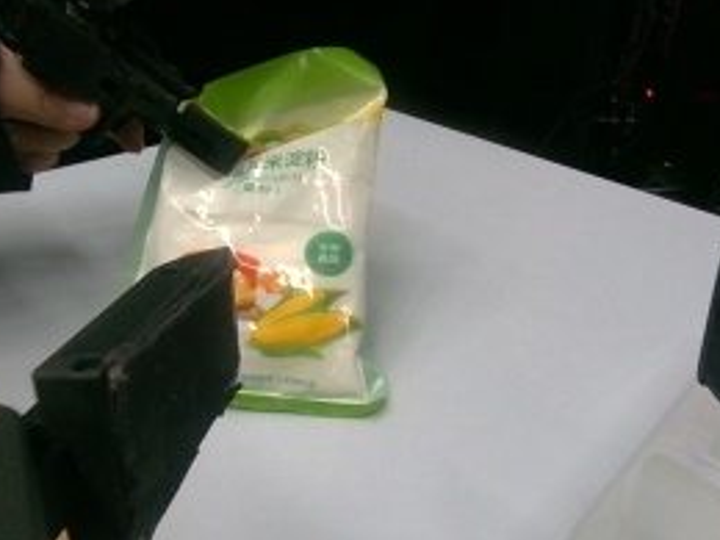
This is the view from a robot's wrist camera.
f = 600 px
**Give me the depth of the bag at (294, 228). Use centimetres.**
32.1 centimetres

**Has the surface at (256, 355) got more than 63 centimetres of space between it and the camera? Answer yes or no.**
no

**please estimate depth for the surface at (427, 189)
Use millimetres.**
538 millimetres

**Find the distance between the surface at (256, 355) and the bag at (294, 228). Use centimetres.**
7.1 centimetres

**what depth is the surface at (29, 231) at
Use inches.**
18.8 inches

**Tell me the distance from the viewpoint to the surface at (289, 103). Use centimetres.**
34.5 centimetres

